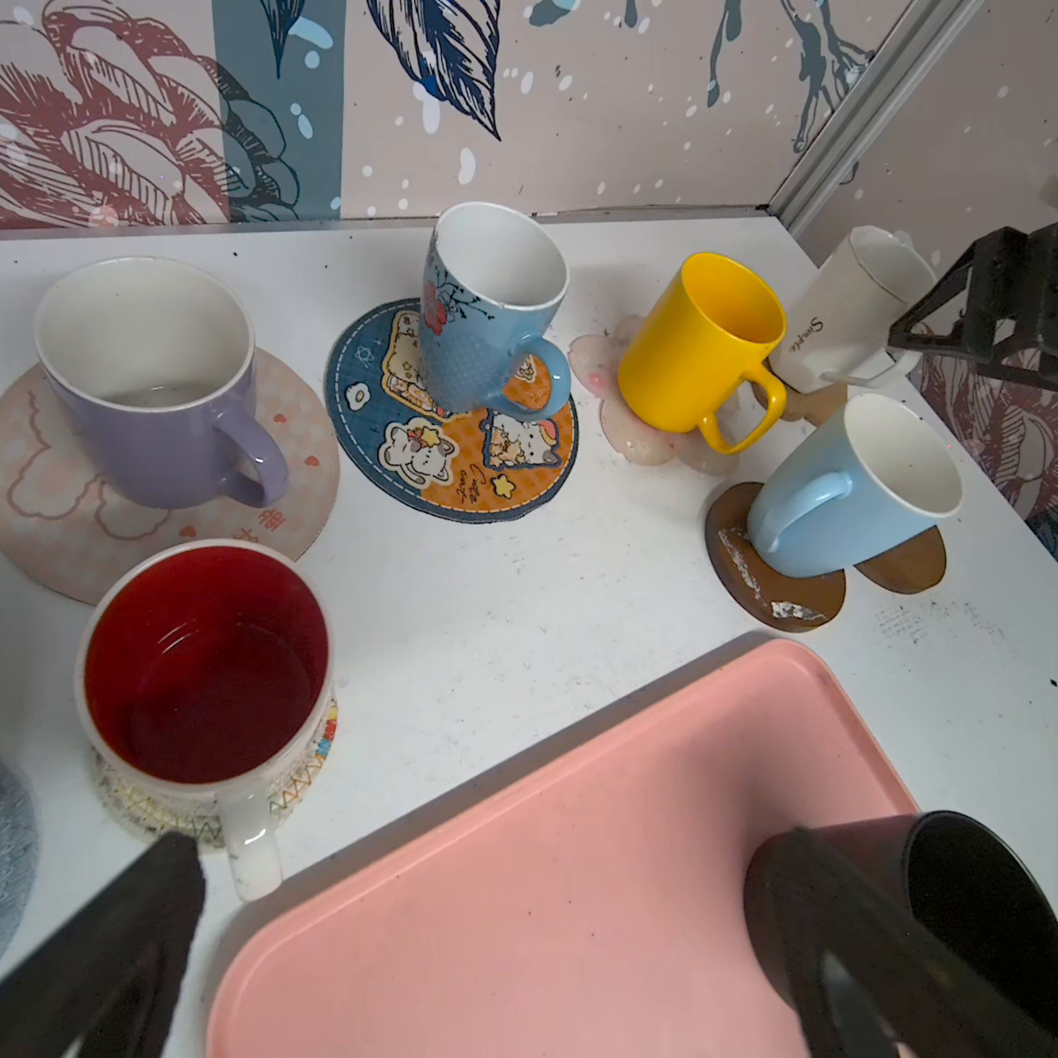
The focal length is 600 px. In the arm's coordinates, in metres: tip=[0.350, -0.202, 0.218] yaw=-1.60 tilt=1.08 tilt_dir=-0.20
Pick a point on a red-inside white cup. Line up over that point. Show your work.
Red-inside white cup: at (208, 677)
Going straight down, the gripper lands at: (340, 904)
Error right in the image ≈ -0.072 m
Error up in the image ≈ 0.083 m
Image right, in the arm's axes = (cos(yaw), sin(yaw)) = (cos(-1.60), sin(-1.60)) = (-0.029, -1.000)
Image up, in the arm's axes = (-sin(yaw), cos(yaw)) = (1.000, -0.029)
Move = error right × image right + error up × image up = -0.072 × (-0.029, -1.000) + 0.083 × (1.000, -0.029) = (0.085, 0.070) m
Target = tip + move = (0.350, -0.202) + (0.085, 0.070) = (0.435, -0.132) m
Length of the move = √(0.085² + 0.070²) = 0.110 m
Already lined up (within 0.02 m)? 0.110 ≥ 0.02, so no
